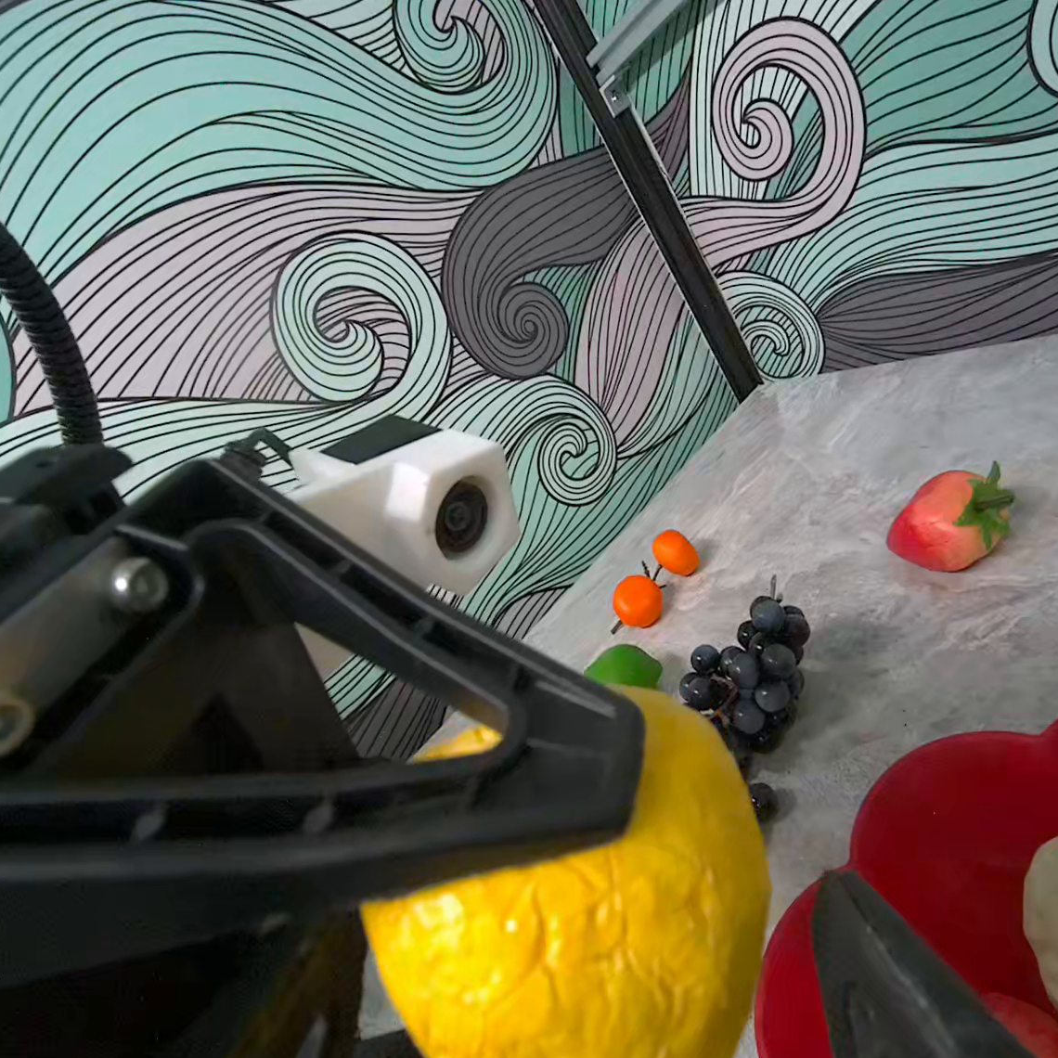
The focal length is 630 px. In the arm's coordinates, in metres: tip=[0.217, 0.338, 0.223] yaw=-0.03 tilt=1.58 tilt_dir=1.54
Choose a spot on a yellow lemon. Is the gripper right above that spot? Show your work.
Yellow lemon: at (571, 976)
Spot straight below the gripper: (581, 907)
Gap right in the image ≈ 0.011 m
Gap up in the image ≈ -0.024 m
Image right, in the arm's axes = (cos(yaw), sin(yaw)) = (cos(-0.03), sin(-0.03)) = (1.000, -0.030)
Image up, in the arm's axes = (-sin(yaw), cos(yaw)) = (0.030, 1.000)
Move = gap right * image right + gap up * image up = 0.011 * (1.000, -0.030) + (-0.024) * (0.030, 1.000) = (0.010, -0.024) m
New position = tip + move = (0.217, 0.338) + (0.010, -0.024) = (0.227, 0.314) m
Distance to move = sqrt(0.010^2 + (-0.024)^2) = 0.026 m
Lined up (within 0.02 m)? 0.026 >= 0.02, so no
